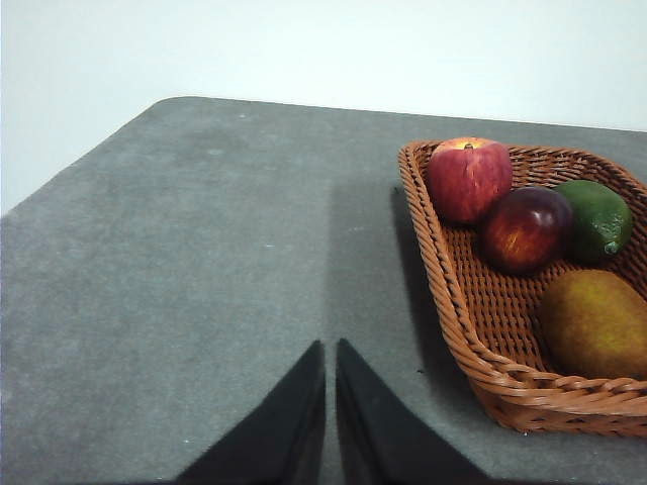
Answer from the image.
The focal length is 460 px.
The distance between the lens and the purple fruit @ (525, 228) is 31.6cm.
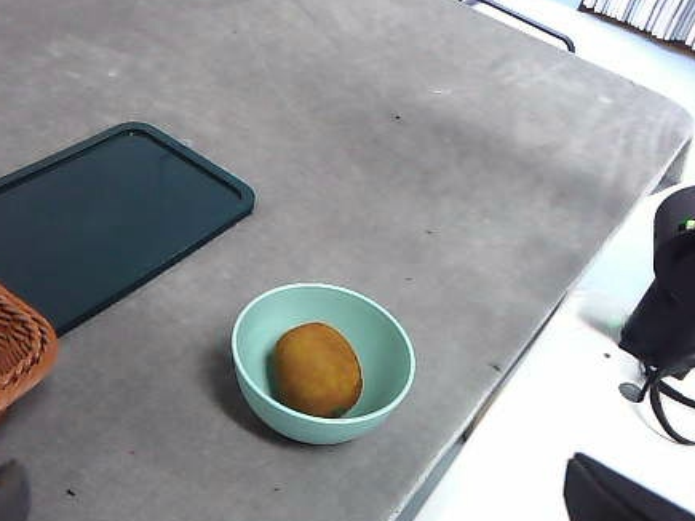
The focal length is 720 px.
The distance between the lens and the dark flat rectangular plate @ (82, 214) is 58.6cm.
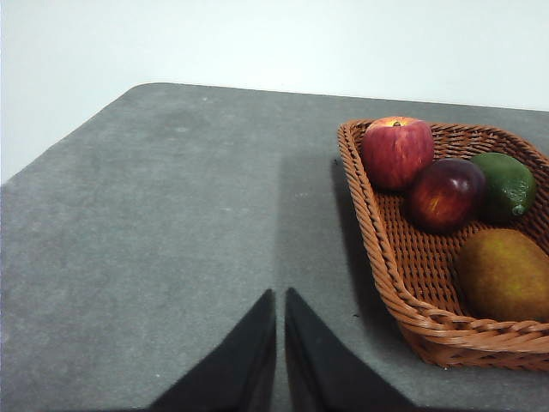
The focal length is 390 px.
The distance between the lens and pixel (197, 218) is 36.0cm.
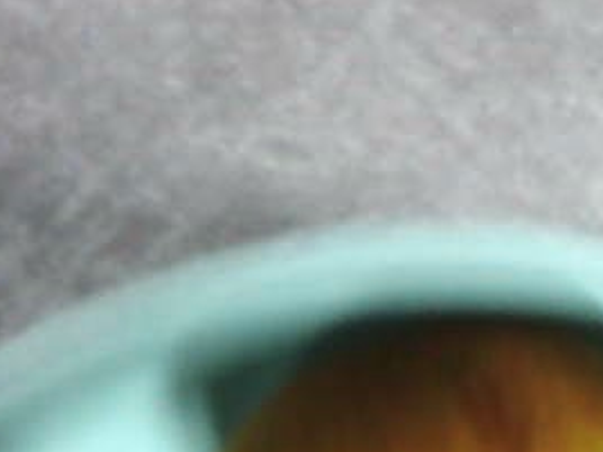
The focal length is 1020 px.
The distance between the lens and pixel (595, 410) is 9.5cm.
